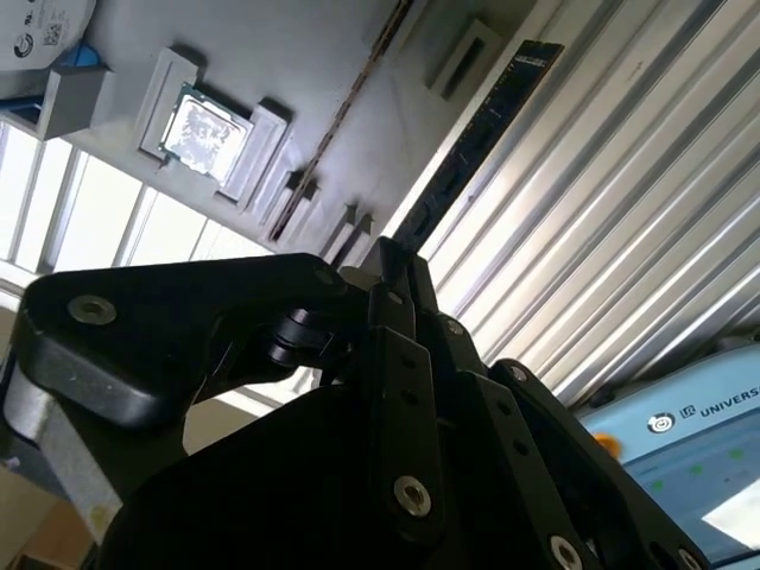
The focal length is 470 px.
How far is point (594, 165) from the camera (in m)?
0.258
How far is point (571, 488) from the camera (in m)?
0.092
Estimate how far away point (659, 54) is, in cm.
23.1
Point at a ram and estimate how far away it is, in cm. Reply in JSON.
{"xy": [475, 141], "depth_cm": 14.5}
